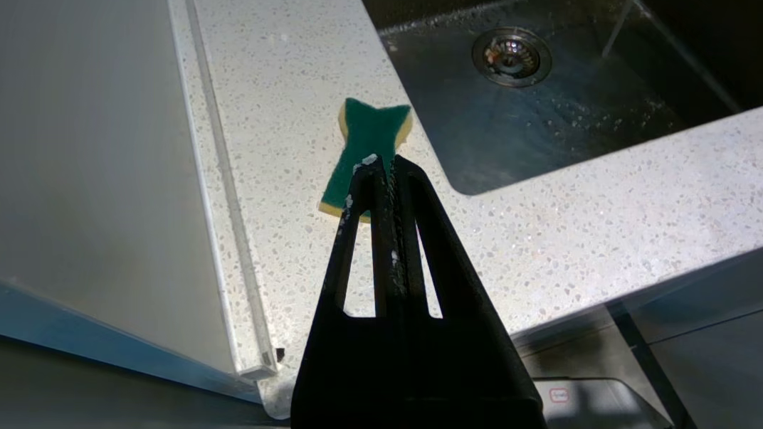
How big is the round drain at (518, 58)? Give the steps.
Physical span ≈ 11.9 cm
Opposite edges: (473, 47), (551, 67)
Span in pixels = √((551 − 473)² + (67 − 47)²) = 81 px
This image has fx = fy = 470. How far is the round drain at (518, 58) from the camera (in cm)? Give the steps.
Distance = focal length × physical span / span in pixels = 470 × 11.9 / 81 = 69.0 cm
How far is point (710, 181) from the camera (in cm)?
34.4
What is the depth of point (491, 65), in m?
0.70
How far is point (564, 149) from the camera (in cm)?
62.4
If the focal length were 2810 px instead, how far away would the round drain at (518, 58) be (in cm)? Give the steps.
Distance = focal length × physical span / span in pixels = 2810 × 11.9 / 81 = 412.8 cm
